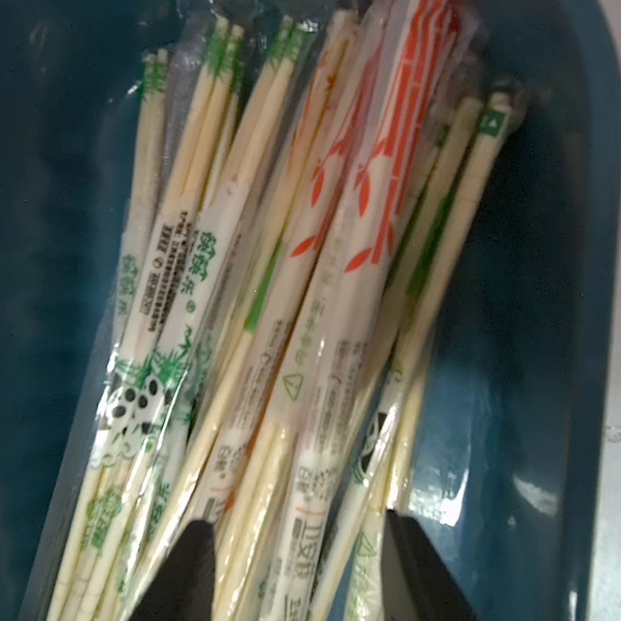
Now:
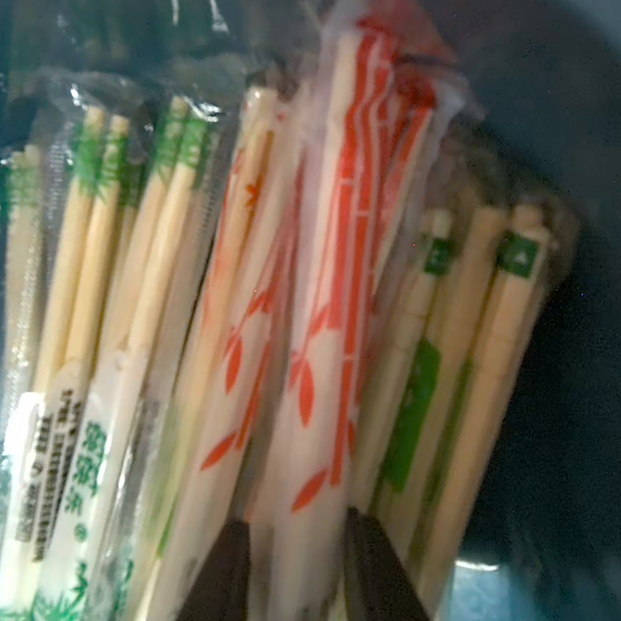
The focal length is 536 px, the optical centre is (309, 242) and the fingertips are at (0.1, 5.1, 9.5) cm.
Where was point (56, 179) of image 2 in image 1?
[188, 67]
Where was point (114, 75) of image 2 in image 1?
out of view
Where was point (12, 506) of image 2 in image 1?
[139, 288]
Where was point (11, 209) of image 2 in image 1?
[145, 93]
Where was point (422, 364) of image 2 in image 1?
[431, 197]
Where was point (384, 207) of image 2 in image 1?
[428, 84]
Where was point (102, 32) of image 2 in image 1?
out of view
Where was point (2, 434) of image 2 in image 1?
[133, 246]
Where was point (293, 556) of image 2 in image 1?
[342, 302]
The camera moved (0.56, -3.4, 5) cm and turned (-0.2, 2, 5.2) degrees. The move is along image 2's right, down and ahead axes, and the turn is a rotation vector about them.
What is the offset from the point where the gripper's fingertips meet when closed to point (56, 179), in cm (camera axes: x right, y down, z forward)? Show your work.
Same point in image 1: (188, 67)
Lens distortion: small, but non-square pixels can throw off triangulation
Estimated depth ≈ 11.7 cm
Right of the camera = (x - centre x) * depth / focal length = (56 - 309) * 11.7 / 536 = -5.5 cm
Down from the camera = (y - centre y) * depth / focal length = (179 - 242) * 11.7 / 536 = -1.4 cm
Offset = (right, down, depth) - fingertips = (-5.5, -1.4, 11.7) - (0.1, 5.1, 9.5) = (-5.6, -6.5, 2.2) cm
If I closed now, would that point be between the fingertips? no
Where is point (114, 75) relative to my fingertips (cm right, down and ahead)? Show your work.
Same point in image 1: out of view, so can't triangulate
Estimated depth ≈ 10.1 cm
Right of the camera ≈ -3.7 cm
Down from the camera ≈ -2.9 cm
Offset = (right, down, depth) - fingertips = (-3.7, -2.9, 10.1) - (0.1, 5.1, 9.5) = (-3.8, -8.0, 0.6) cm
If I closed now, would that point be between the fingertips? no
